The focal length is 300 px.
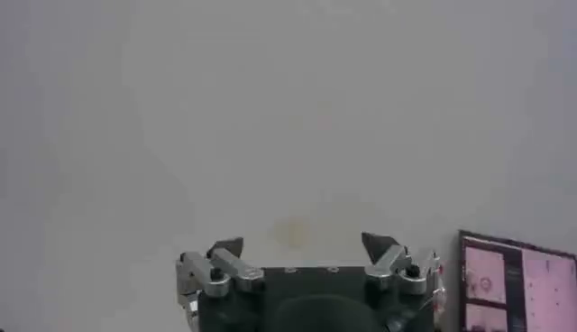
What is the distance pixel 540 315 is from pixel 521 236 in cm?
18.2

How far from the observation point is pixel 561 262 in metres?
0.728

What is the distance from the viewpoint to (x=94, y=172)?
1.988 ft

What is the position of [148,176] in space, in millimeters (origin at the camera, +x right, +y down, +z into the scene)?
(-301, 13, 619)

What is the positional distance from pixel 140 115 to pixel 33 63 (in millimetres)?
233

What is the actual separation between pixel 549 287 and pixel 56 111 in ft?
3.919

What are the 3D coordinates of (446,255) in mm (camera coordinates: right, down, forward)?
(376, 205, 702)

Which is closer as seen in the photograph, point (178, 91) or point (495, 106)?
point (178, 91)

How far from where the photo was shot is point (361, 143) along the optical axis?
0.680 meters

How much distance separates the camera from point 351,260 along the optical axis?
671 millimetres

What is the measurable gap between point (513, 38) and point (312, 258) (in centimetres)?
74.8

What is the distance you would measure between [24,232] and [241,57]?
0.571 metres

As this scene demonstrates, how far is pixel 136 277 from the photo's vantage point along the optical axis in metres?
0.610

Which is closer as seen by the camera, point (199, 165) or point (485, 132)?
point (199, 165)

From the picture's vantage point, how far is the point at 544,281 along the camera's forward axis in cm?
71.2

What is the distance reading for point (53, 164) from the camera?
23.51 inches

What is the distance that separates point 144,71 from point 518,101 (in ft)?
2.951

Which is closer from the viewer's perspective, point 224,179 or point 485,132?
point 224,179

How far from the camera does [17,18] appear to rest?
59.5 centimetres

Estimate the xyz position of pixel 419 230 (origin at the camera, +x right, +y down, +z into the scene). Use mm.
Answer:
(306, 143, 695)

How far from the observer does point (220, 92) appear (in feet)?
2.103
